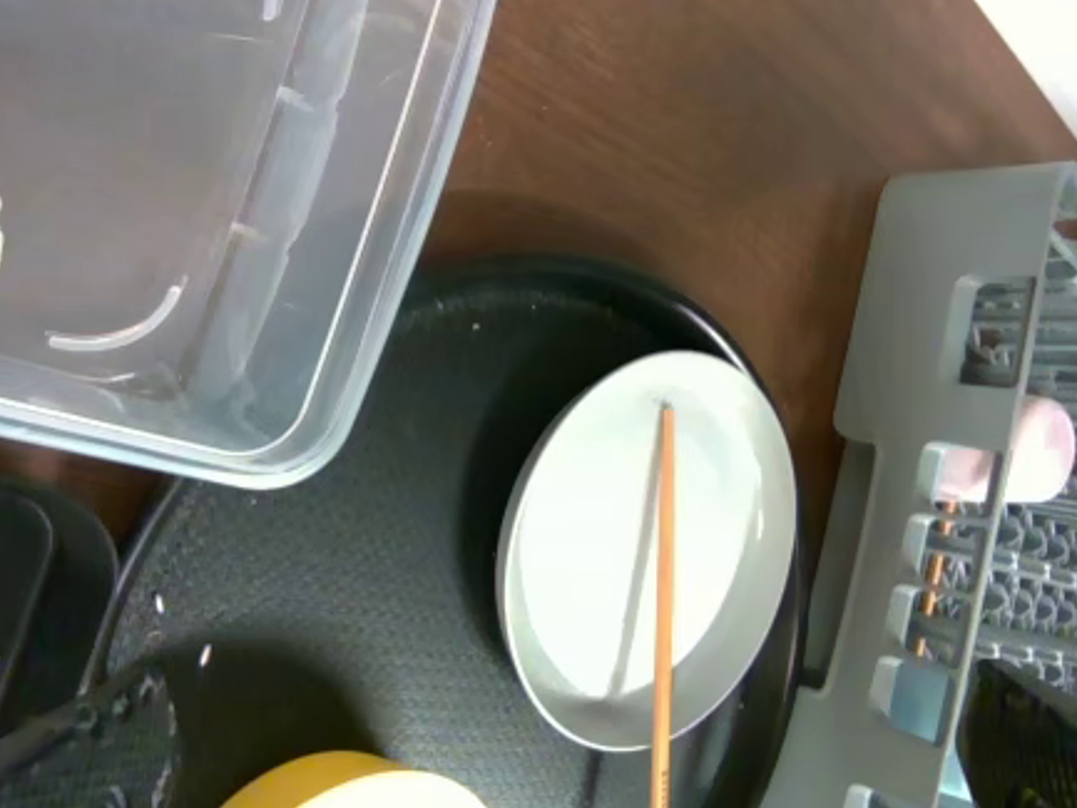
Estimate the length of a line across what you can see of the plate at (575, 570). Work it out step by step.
True span: about 18.5 cm
Opposite edges: (577, 739), (715, 358)
Span in pixels = sqrt((715 - 577)^2 + (739 - 358)^2) = 405 px
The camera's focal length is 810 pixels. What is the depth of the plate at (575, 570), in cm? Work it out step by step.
Distance = focal length * true span / span in pixels = 810 * 18.5 / 405 = 37.0 cm
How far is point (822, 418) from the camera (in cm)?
48.6
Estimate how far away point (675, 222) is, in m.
0.393
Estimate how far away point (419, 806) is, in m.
0.271
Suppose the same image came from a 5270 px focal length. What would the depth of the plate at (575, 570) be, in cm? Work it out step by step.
Distance = focal length * true span / span in pixels = 5270 * 18.5 / 405 = 240.7 cm
